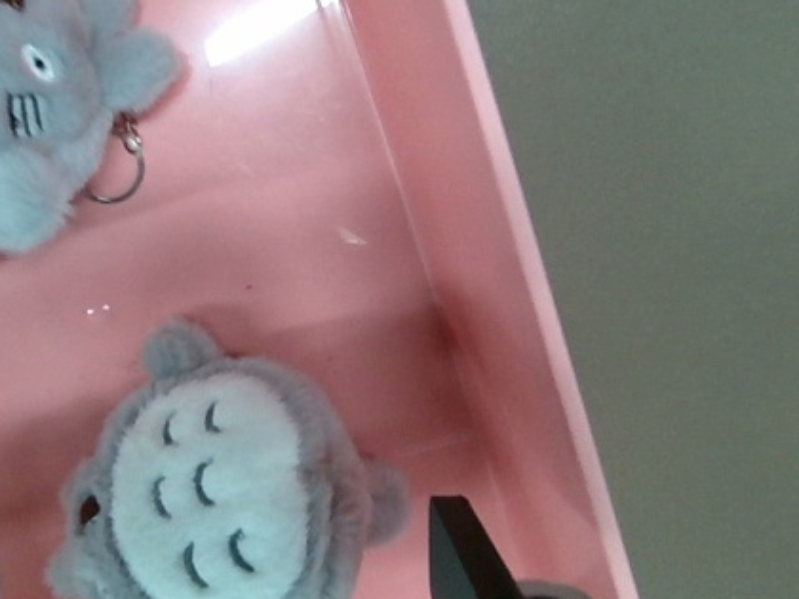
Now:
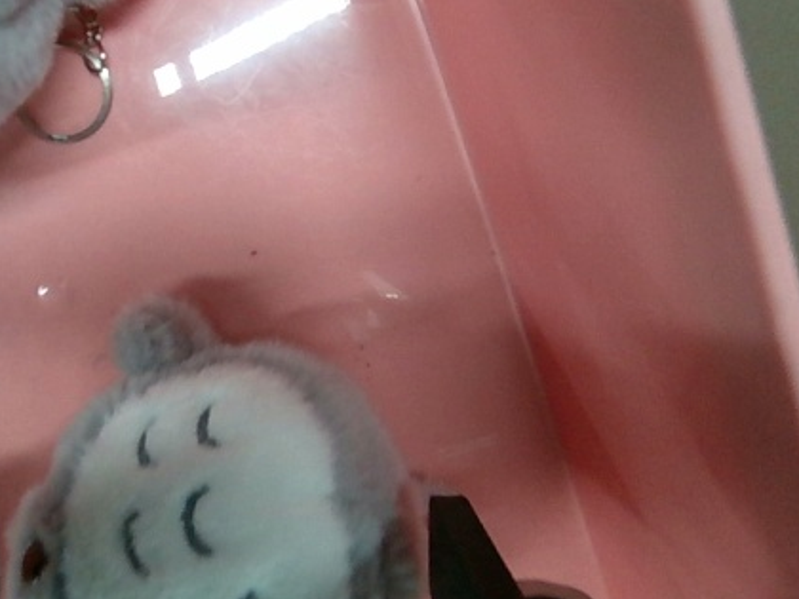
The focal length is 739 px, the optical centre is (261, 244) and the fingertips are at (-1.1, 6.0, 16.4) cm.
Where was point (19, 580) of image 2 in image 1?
[78, 523]
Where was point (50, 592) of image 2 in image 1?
[102, 529]
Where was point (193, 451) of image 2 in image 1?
[202, 435]
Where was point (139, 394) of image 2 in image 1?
[164, 394]
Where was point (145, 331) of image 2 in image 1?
[168, 348]
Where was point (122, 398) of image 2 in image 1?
[152, 396]
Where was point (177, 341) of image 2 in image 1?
[191, 355]
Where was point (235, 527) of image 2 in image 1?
[229, 487]
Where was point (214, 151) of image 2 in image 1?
[219, 211]
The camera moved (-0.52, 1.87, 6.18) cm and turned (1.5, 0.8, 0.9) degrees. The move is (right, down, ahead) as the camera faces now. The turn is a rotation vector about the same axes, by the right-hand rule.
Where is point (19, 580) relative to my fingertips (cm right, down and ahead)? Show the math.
In image 1: (78, 523)
Lens distortion: small
With the camera's turn undone = (78, 523) rotated by (-1.5, -0.8, -0.9) degrees = (70, 549)
Shift in x = 70 - 19 = 51 px
Pixels from centre = 70 - 261 = -191 px
Depth = (focal length · move right - pixels from centre · move ahead) / shift = (739 · (-0.52) - (-191) · 6.18) / 51 = (-384.28 - (-1180.38)) / 51 = 796.1 / 51 = 15.6 cm
Right of the camera = (x - centre x) · depth / focal length = (19 - 261) · 15.6 / 739 = -5.1 cm
Down from the camera = (y - centre y) · depth / focal length = (580 - 244) · 15.6 / 739 = 7.1 cm
From the fingertips = (right, down, depth) - fingertips = (-5.1, 7.1, 15.6) - (-1.1, 6.0, 16.4) = (-4.0, 1.1, -0.8) cm
If I closed now, would that point be between the fingertips? maybe
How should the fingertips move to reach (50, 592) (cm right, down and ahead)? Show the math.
In image 1: (102, 529)
Lens distortion: small
With the camera's turn undone = (102, 529) rotated by (-1.5, -0.8, -0.9) degrees = (94, 555)
Shift in x = 94 - 50 = 44 px
Pixels from centre = 94 - 261 = -167 px
Depth = (focal length · move right - pixels from centre · move ahead) / shift = (739 · (-0.52) - (-167) · 6.18) / 44 = (-384.28 - (-1032.06)) / 44 = 647.78 / 44 = 14.7 cm
Right of the camera = (x - centre x) · depth / focal length = (50 - 261) · 14.7 / 739 = -4.2 cm
Down from the camera = (y - centre y) · depth / focal length = (592 - 244) · 14.7 / 739 = 6.9 cm
From the fingertips = (right, down, depth) - fingertips = (-4.2, 6.9, 14.7) - (-1.1, 6.0, 16.4) = (-3.1, 0.9, -1.7) cm
If I closed now, would that point be between the fingertips? maybe
